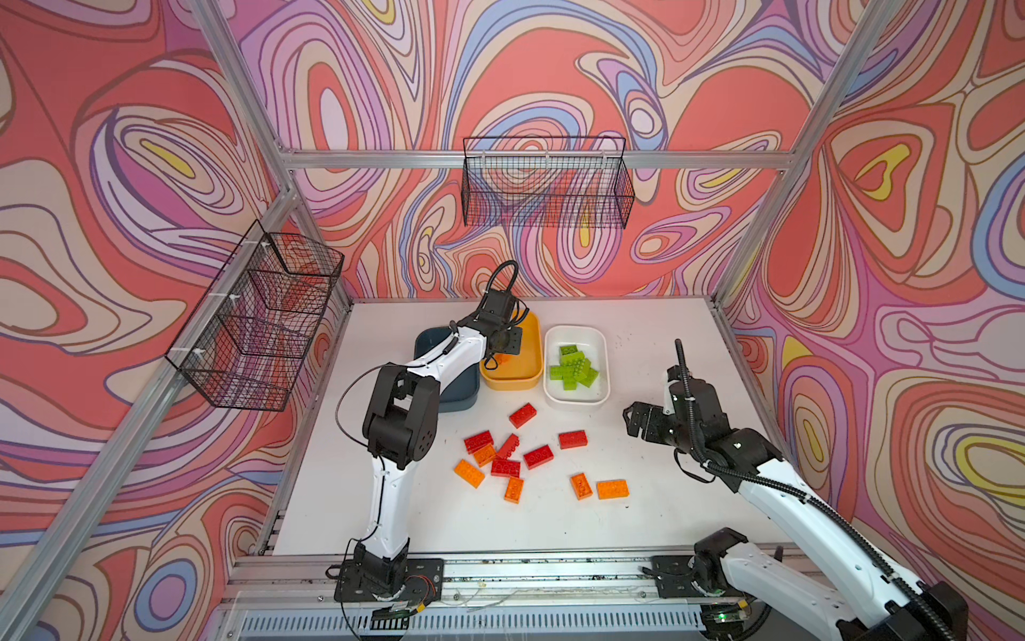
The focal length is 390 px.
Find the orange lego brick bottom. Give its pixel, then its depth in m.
(514, 489), 0.859 m
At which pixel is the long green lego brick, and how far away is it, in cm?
(556, 373), 104.7 cm
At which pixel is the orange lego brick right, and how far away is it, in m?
(606, 490), 0.847 m
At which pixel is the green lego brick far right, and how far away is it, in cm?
(589, 375), 101.8 cm
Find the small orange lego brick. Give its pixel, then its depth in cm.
(482, 455), 89.9 cm
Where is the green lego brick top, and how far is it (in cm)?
(577, 359), 106.3 cm
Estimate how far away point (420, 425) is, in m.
0.551
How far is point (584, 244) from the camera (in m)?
1.153
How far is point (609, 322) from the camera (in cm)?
119.6
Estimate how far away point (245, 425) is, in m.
0.816
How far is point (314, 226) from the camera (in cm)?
105.2
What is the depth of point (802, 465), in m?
0.935
